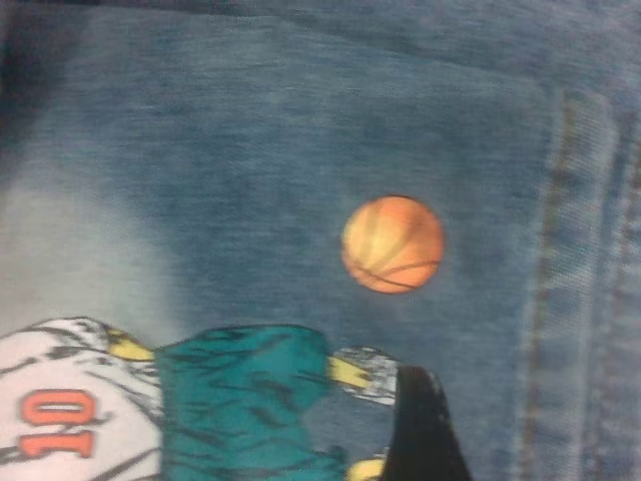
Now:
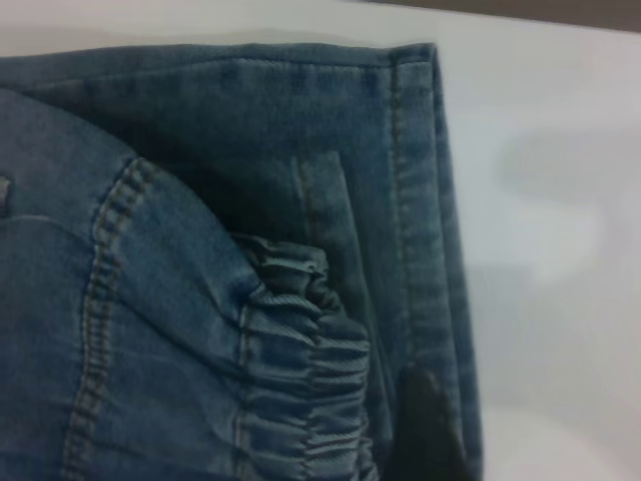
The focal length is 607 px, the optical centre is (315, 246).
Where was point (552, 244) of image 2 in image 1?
out of view
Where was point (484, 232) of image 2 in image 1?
out of view
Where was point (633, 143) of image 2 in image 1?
out of view
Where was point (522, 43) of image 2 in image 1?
out of view
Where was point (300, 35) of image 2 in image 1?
out of view
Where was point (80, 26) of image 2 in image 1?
out of view
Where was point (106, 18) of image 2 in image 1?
out of view
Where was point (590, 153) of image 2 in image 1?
out of view
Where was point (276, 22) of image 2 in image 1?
out of view
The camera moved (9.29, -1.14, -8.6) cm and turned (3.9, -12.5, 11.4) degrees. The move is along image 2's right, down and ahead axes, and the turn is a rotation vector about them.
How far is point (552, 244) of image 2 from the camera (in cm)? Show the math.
Same point in image 1: out of view, so can't triangulate
Depth ≈ 26.3 cm
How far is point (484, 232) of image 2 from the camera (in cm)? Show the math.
Same point in image 1: out of view, so can't triangulate
Depth ≈ 26.8 cm
